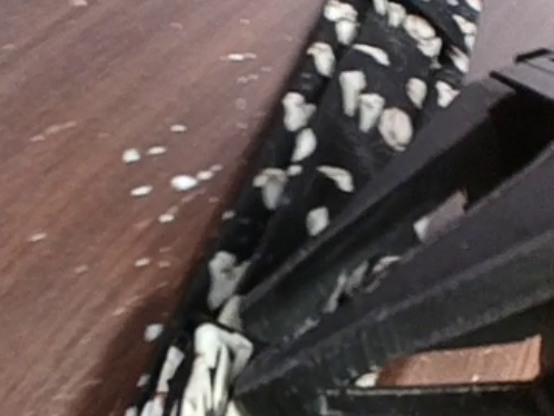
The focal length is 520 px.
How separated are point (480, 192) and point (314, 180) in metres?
0.051

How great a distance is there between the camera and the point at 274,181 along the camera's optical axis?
141 mm

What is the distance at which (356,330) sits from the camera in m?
0.078

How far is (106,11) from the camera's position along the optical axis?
0.473 feet

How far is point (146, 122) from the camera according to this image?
137 mm

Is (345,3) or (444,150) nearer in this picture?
(444,150)

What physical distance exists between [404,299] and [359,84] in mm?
113

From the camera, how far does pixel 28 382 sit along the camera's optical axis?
0.099 meters

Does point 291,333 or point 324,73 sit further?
point 324,73

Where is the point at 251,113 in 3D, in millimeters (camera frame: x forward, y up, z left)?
(154, 28, 8)

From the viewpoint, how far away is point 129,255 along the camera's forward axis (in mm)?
121

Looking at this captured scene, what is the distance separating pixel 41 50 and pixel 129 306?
7.5cm

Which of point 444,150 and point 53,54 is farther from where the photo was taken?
point 53,54

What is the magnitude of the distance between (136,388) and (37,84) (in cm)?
8.2

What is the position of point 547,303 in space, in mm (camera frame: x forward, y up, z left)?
(78, -15, -45)

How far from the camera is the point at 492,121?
9.9cm

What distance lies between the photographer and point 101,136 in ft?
0.422

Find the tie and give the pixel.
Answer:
(359, 51)
